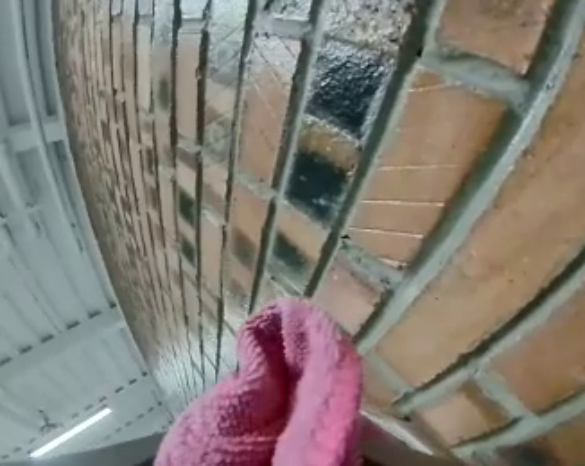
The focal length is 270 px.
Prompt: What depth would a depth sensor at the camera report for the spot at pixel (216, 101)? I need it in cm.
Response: 23.7

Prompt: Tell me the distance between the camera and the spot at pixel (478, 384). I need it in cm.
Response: 14.0

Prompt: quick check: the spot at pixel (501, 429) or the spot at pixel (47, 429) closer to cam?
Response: spot at pixel (501, 429)

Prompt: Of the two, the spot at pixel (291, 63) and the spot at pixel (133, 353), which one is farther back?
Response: spot at pixel (133, 353)

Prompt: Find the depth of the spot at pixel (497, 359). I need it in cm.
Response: 12.9

